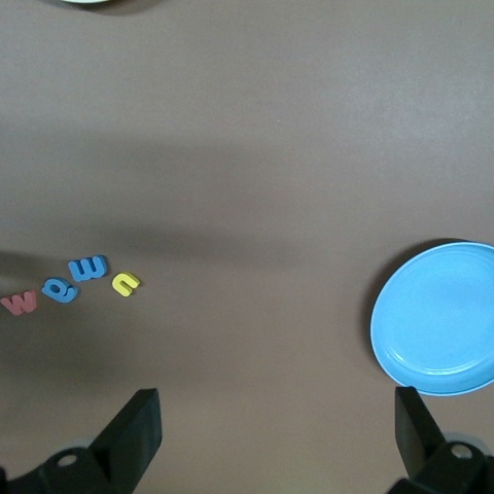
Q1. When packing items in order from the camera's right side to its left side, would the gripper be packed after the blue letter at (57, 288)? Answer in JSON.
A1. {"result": "no"}

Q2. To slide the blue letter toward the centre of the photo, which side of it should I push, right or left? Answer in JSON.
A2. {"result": "left"}

